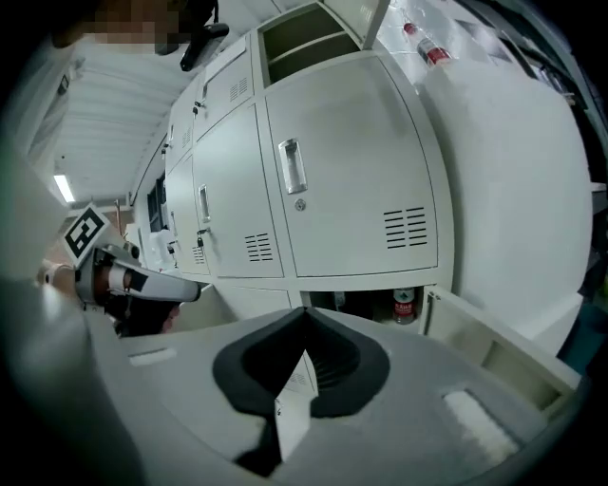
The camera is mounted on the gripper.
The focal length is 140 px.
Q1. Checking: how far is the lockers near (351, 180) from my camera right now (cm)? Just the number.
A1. 21.7

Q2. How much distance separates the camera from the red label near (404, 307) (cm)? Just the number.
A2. 33.6

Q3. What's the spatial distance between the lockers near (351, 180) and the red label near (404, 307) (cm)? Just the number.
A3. 37.0

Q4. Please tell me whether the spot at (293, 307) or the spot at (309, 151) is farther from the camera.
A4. spot at (293, 307)

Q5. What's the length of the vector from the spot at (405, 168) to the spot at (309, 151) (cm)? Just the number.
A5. 16.2

